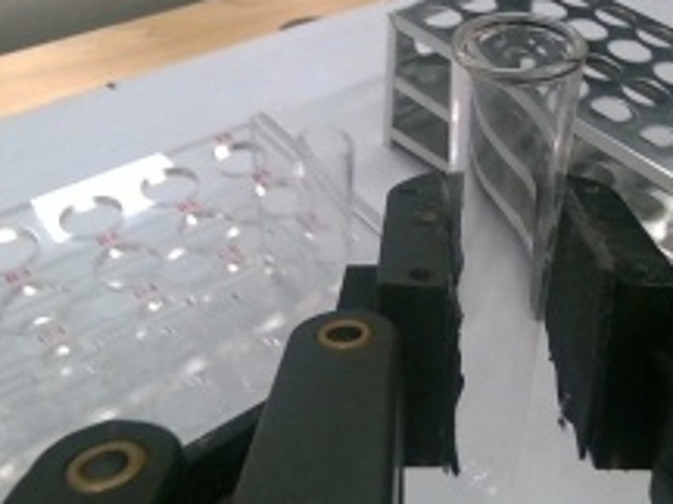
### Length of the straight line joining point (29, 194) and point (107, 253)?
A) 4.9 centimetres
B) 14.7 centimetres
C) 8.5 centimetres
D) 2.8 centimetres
B)

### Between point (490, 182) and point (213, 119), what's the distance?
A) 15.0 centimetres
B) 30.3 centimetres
B)

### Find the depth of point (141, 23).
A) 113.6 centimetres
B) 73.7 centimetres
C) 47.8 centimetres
C)

